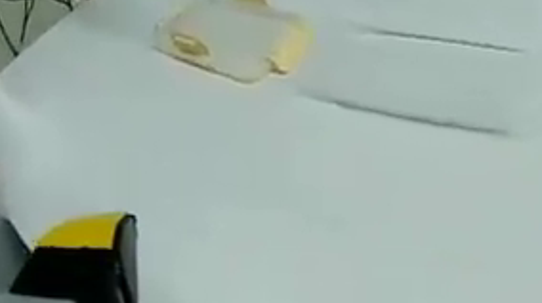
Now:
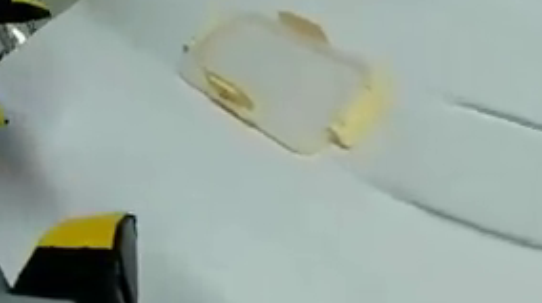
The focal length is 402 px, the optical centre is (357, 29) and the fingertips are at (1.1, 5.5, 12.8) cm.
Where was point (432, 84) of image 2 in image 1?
[355, 22]
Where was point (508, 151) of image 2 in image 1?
[422, 60]
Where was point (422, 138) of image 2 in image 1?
[346, 58]
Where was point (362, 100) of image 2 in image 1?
[295, 39]
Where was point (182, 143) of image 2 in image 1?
[152, 90]
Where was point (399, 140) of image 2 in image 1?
[326, 62]
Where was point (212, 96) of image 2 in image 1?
[175, 54]
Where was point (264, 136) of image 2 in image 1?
[218, 75]
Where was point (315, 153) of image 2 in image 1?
[259, 81]
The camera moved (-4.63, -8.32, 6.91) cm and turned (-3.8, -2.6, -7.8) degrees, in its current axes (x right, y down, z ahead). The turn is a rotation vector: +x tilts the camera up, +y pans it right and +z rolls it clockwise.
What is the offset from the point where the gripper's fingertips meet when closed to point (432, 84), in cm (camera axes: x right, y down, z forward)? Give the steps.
In image 1: (355, 22)
Lens distortion: small
Corrected for the turn = (355, 22) rotated by (3.8, 2.6, 7.8) degrees = (376, -4)
Disparity in y = -4 - 84 = -88 px
Pixels from centre = -4 - 29 = -33 px
Depth = (focal length × move down - pixels from centre × move ahead) / disparity = (402 × (-8.32) - (-33) × 6.91) / (-88) = (-3344.64 - (-228.03)) / (-88) = -3116.61 / (-88) = 35.4 cm
Right of the camera ≈ 6.7 cm
Down from the camera ≈ 5.0 cm
From the fingertips = (right, down, depth) - fingertips = (6.7, 5.0, 35.4) - (1.1, 5.5, 12.8) = (5.6, -0.5, 22.6) cm
Would the fingertips close on that exact spot? no
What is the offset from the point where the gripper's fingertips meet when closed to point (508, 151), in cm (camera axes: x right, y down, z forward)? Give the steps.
In image 1: (422, 60)
Lens distortion: too large to triangulate
Depth by eye ≈ 28.9 cm
Right of the camera ≈ 11.8 cm
Down from the camera ≈ 9.6 cm
From the fingertips = (right, down, depth) - fingertips = (11.8, 9.6, 28.9) - (1.1, 5.5, 12.8) = (10.7, 4.1, 16.1) cm
Would the fingertips close on that exact spot? no
